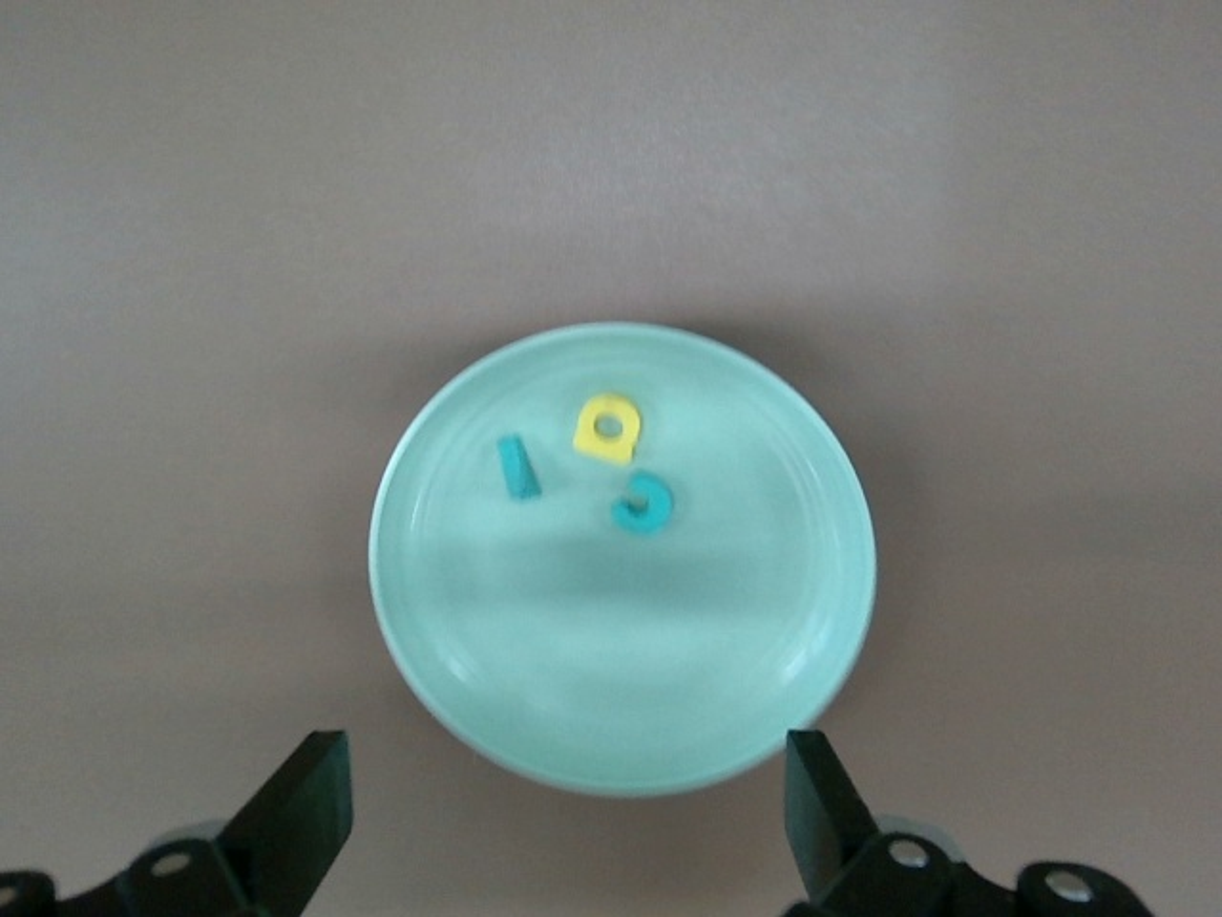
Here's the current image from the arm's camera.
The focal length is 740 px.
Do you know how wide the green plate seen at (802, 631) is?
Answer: Somewhere near 19.6 cm.
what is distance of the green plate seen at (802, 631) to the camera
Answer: About 30.6 cm.
